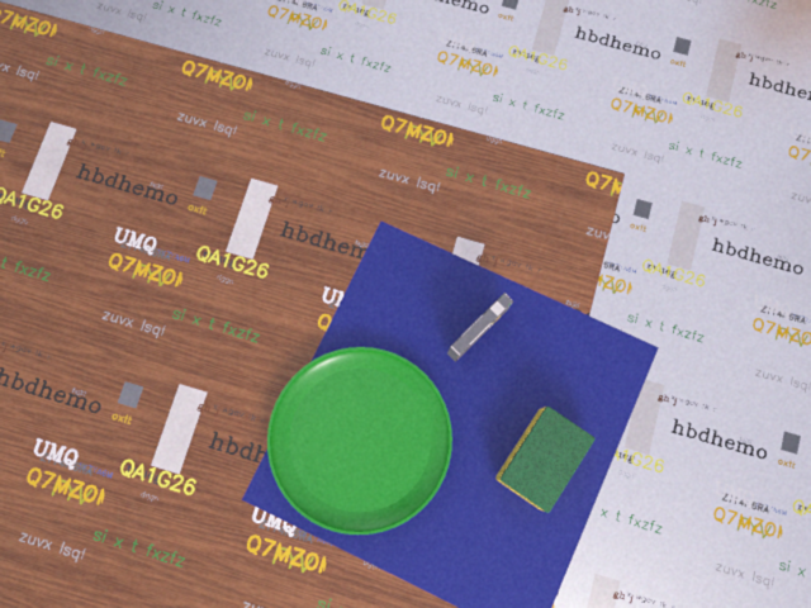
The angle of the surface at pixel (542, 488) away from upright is 90°.
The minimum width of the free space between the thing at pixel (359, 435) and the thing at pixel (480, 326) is 0.03 m.
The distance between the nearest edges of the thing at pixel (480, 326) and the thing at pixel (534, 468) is 0.09 m.
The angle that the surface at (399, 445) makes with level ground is 0°.
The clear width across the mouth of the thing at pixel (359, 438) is 0.18 m.
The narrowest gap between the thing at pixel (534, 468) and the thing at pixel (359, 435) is 0.05 m.
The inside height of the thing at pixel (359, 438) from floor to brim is 0.01 m.
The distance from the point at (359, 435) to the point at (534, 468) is 0.18 m.
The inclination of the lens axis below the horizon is 79°.
